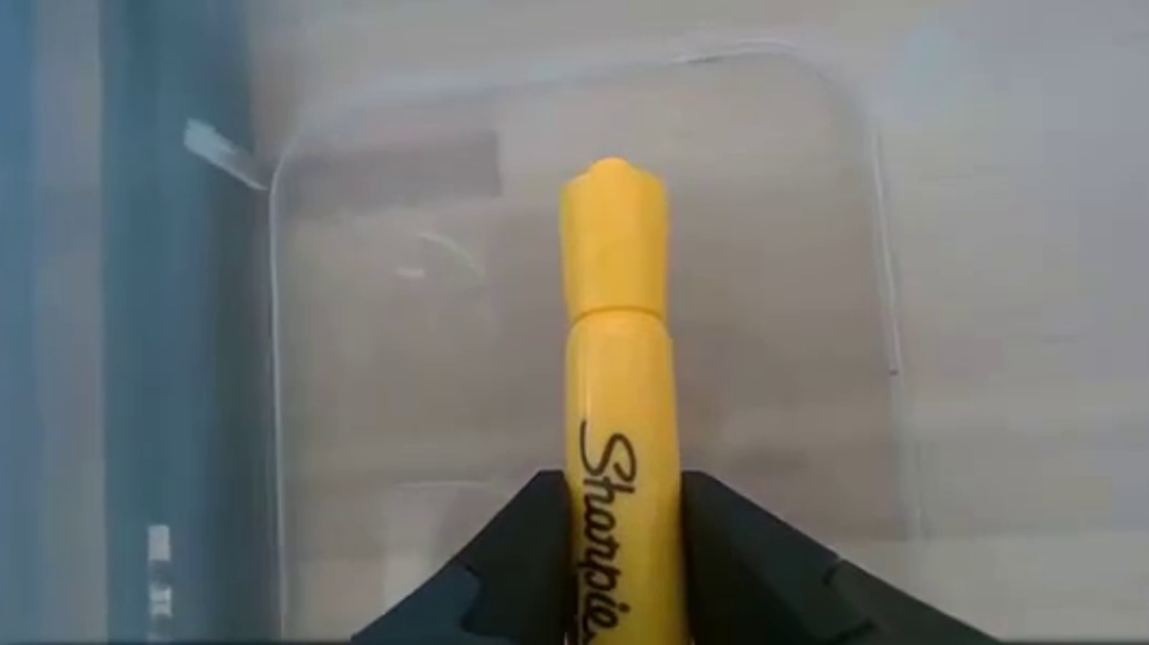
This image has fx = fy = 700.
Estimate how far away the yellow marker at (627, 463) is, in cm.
9.5
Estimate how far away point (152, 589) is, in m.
0.12
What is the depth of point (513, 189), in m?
0.14
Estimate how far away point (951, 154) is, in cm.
12.5
